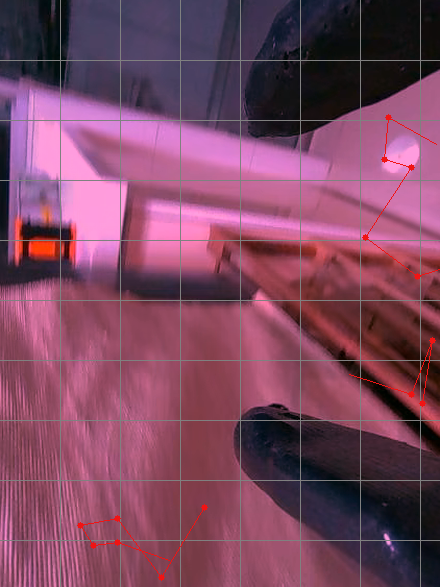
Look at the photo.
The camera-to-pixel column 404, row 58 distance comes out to eight centimetres.
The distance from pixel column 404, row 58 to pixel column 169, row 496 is seventeen centimetres.
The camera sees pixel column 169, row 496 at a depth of eighteen centimetres.
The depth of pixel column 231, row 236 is fifty-six centimetres.
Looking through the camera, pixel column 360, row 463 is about seven centimetres away.
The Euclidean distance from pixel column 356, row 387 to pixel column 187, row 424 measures fourteen centimetres.
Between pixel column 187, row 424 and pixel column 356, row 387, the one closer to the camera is pixel column 187, row 424.
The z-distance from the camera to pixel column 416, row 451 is eight centimetres.
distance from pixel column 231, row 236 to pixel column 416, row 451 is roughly forty-nine centimetres
